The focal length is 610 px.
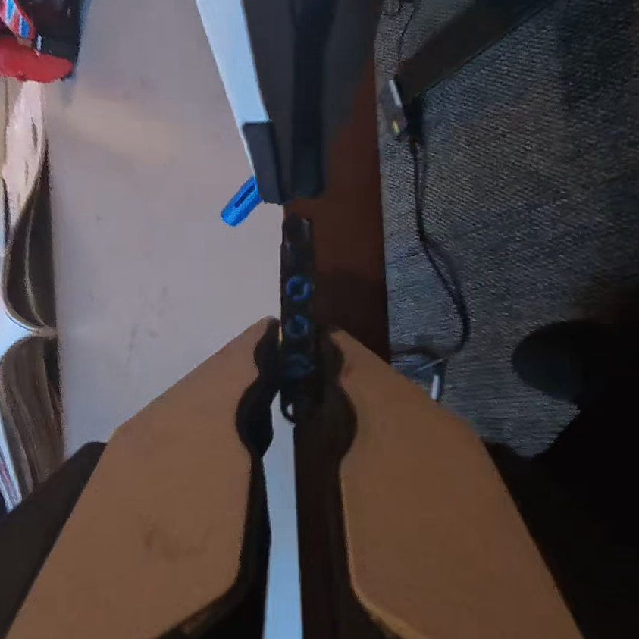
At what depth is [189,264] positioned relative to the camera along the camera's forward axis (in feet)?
0.688

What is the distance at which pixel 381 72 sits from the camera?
1.229 metres

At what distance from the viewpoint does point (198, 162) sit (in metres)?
0.205

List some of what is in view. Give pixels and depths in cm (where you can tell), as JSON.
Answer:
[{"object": "blue pin", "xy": [239, 201]}, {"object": "black beam", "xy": [296, 273], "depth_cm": 13.1}, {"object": "open manual", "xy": [21, 287], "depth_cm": 41.9}]

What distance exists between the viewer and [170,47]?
23.2 centimetres

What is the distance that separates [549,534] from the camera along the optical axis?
78mm

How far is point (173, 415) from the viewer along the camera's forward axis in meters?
0.099

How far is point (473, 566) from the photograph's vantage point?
7.3cm
